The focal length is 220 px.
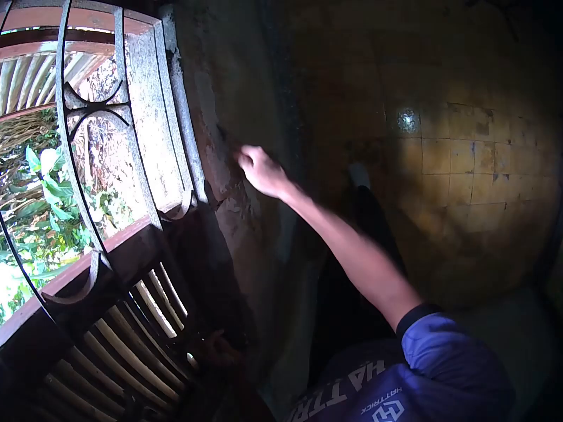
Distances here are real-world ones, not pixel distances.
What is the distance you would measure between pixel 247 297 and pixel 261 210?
252 millimetres

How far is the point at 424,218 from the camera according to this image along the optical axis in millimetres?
1121

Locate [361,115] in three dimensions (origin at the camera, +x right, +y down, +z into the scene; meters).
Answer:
(0.404, -0.470, 0.951)

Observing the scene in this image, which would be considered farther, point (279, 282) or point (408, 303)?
point (279, 282)

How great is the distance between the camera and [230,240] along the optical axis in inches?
17.62

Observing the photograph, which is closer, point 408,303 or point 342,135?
point 408,303

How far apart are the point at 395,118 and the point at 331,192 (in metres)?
0.536

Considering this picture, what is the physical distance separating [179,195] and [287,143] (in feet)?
2.766

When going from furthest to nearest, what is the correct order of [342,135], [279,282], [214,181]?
1. [342,135]
2. [279,282]
3. [214,181]

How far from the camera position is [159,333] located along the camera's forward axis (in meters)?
0.311

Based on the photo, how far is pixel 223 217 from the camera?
428 millimetres

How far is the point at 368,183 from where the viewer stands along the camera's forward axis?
1076 mm

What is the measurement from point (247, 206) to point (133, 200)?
164.2cm

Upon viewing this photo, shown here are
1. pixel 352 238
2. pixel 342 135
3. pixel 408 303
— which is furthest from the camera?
pixel 342 135

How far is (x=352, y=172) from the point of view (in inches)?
42.19

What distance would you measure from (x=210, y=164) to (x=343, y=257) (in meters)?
0.290

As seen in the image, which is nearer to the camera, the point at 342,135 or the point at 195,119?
the point at 195,119

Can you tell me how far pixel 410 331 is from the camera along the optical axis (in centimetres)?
20.9

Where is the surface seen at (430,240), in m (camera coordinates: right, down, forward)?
(0.988, 0.191, 1.169)

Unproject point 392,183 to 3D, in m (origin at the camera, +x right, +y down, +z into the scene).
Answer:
(0.613, -0.152, 1.071)

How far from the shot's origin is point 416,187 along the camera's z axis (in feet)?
3.461

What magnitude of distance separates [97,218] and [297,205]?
82.63 inches

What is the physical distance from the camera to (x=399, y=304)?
0.846ft
